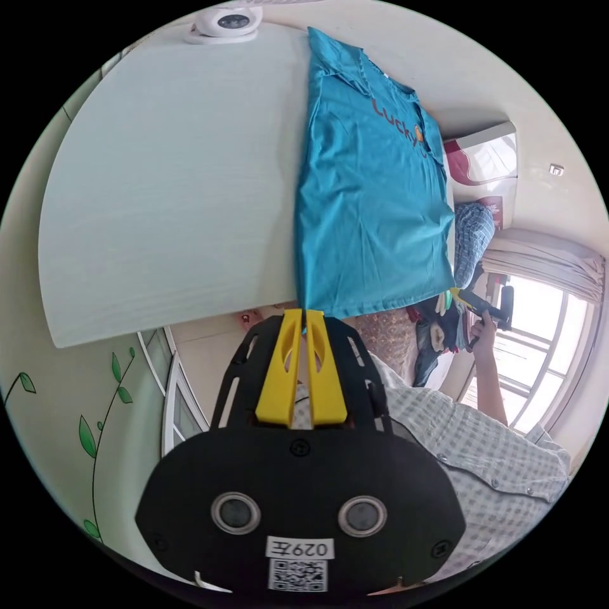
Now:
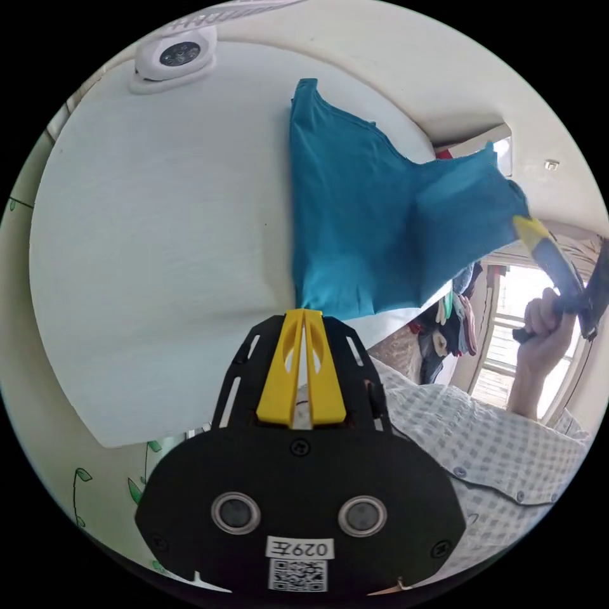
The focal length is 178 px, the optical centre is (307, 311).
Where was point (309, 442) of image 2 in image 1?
on the gripper
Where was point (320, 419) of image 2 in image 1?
on the gripper
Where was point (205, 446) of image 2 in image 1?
on the gripper
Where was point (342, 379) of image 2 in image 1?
on the gripper
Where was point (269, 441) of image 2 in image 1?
on the gripper
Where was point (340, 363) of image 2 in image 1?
on the gripper
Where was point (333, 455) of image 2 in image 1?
on the gripper
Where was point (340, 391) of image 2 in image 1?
on the gripper
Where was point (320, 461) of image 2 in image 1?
on the gripper
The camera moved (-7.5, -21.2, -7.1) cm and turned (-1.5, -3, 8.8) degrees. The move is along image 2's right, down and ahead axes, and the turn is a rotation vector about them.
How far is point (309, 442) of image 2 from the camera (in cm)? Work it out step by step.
Match in image 1: it moves with the camera, so can't triangulate
Estimated depth ≈ 4.8 cm
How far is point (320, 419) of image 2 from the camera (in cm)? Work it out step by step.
Match in image 1: it moves with the camera, so can't triangulate
Estimated depth ≈ 6.0 cm
